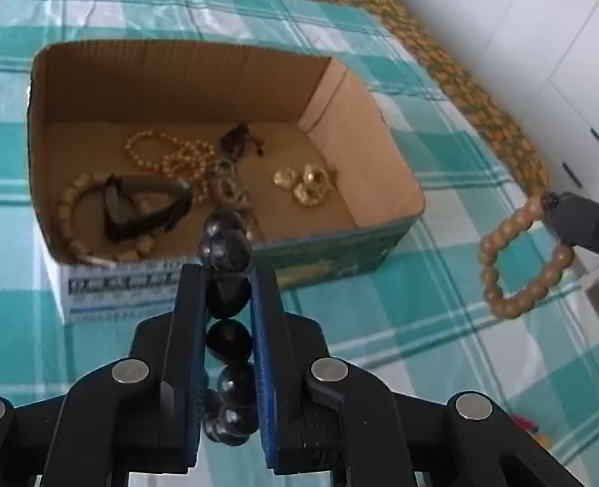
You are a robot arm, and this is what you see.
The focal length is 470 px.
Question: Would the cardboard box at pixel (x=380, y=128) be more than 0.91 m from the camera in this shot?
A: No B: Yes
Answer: A

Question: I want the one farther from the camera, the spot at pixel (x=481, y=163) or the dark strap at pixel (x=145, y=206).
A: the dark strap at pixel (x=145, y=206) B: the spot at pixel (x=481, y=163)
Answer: B

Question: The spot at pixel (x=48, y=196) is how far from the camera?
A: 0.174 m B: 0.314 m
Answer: B

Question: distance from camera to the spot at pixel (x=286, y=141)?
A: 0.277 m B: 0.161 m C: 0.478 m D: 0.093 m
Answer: C

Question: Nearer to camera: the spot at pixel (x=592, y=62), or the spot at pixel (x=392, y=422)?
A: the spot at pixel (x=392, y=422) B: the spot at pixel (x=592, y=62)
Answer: A

